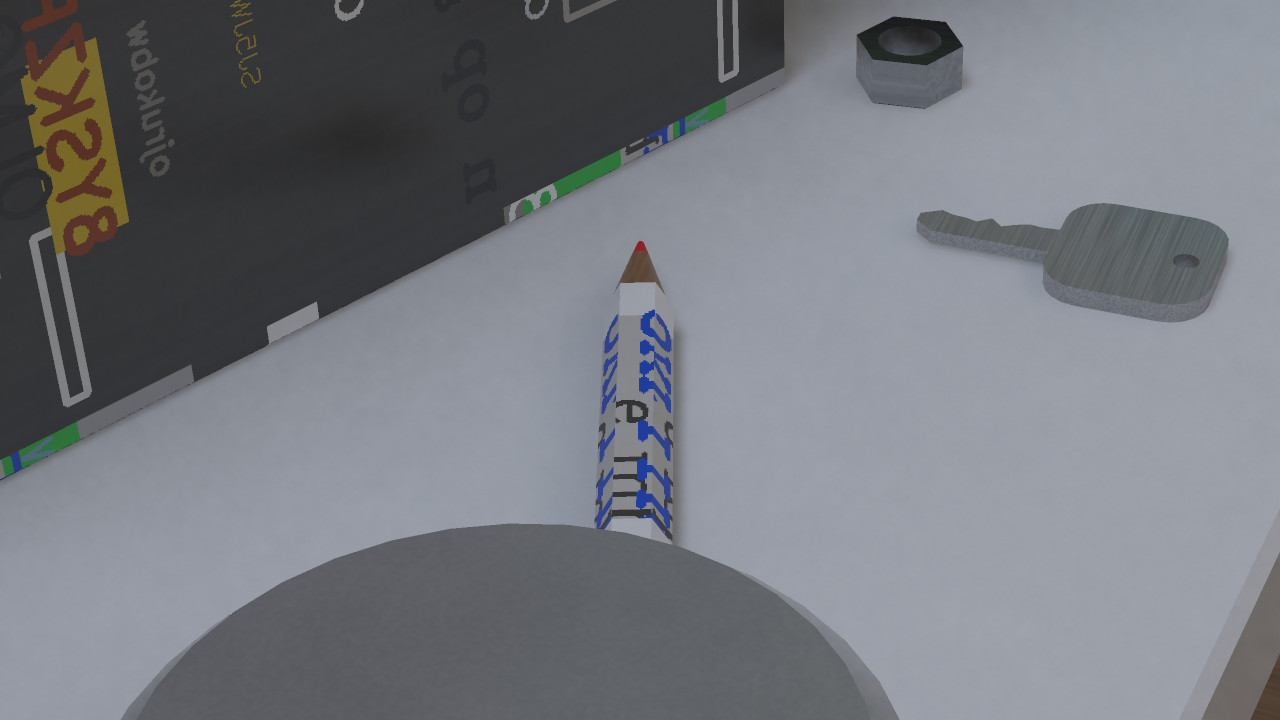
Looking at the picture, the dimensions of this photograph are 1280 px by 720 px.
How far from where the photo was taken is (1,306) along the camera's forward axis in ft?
1.12

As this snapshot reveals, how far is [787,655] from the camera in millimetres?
268

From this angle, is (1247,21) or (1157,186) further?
(1247,21)

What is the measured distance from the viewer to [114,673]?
0.32 meters

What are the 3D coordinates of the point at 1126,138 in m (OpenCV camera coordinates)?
(0.080, -0.037, 0.421)

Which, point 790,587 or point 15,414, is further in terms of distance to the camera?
point 15,414

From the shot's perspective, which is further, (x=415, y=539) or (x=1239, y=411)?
(x=1239, y=411)

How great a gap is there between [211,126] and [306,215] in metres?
0.03

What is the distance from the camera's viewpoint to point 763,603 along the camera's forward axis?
0.901ft

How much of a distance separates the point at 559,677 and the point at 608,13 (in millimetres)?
161

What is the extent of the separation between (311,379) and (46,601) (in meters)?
0.06

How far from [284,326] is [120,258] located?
0.03m

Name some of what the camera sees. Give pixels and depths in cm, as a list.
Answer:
- key [1106,257]: 38.6 cm

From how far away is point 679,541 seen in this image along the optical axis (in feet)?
1.11

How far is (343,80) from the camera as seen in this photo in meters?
0.37

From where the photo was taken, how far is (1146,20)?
454 millimetres

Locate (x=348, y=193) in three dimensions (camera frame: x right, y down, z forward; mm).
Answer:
(-43, -25, 379)

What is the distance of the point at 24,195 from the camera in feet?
1.11
